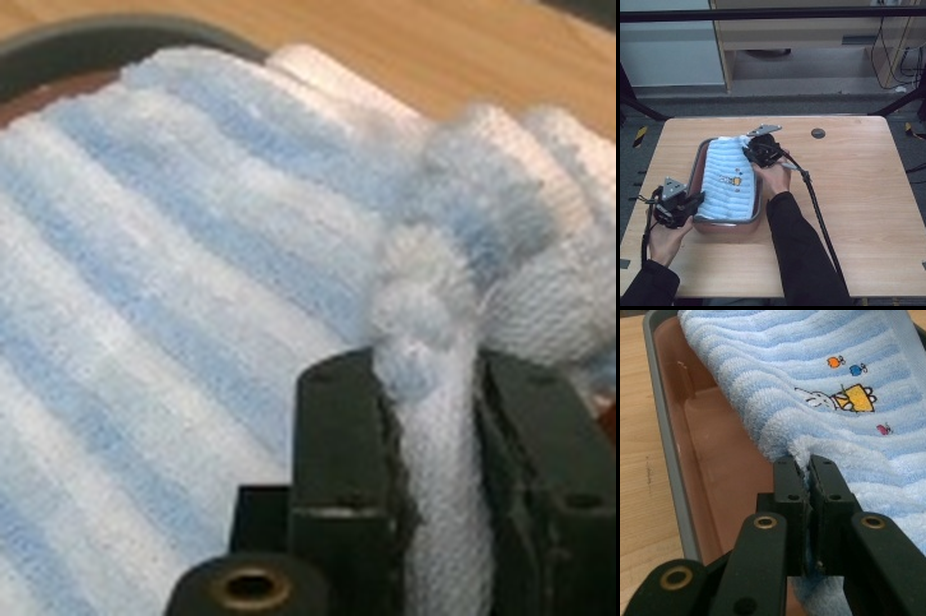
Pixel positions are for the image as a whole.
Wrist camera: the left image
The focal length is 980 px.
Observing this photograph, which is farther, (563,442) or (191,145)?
(191,145)

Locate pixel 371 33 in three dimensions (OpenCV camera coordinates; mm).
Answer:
(24, -101, 368)

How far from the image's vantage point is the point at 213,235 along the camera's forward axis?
16.4 cm

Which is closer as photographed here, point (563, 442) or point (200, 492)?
point (563, 442)

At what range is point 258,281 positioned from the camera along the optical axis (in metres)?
0.156

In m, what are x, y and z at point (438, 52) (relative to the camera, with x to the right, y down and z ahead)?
(0.048, -0.092, 0.359)

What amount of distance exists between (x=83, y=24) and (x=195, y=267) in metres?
0.079

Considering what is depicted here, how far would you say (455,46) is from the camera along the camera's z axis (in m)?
0.362

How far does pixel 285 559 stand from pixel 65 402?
0.266 ft

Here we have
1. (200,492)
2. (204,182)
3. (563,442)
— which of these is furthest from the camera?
(204,182)

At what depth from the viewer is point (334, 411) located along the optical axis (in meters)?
0.090

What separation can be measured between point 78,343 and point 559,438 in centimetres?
9.0

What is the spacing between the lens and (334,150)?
175 mm

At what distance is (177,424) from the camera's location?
0.136 metres

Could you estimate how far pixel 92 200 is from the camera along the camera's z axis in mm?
171

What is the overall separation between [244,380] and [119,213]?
46 millimetres

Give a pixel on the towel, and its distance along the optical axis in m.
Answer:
(65,375), 0.148 m

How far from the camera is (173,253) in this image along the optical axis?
16.3 centimetres
